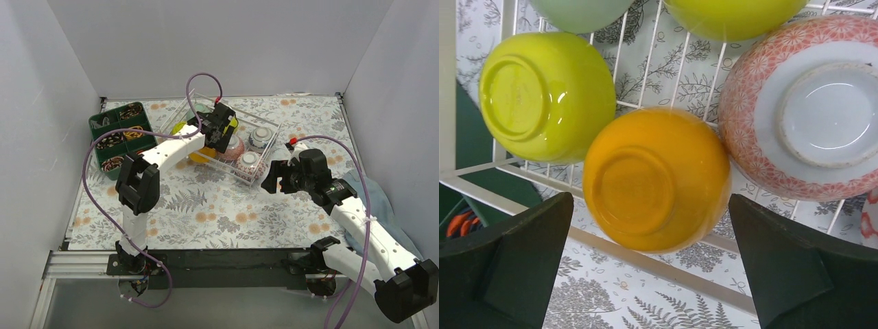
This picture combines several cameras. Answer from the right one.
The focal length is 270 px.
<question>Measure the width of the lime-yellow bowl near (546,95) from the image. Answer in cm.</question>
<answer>10.1 centimeters</answer>
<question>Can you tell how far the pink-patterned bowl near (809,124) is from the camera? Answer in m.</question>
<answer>0.130 meters</answer>
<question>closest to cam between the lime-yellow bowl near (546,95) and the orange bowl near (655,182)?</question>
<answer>the orange bowl</answer>
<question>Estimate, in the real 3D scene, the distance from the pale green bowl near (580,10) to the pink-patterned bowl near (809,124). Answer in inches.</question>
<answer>6.5 inches</answer>
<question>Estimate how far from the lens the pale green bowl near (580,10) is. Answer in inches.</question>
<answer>7.3 inches</answer>
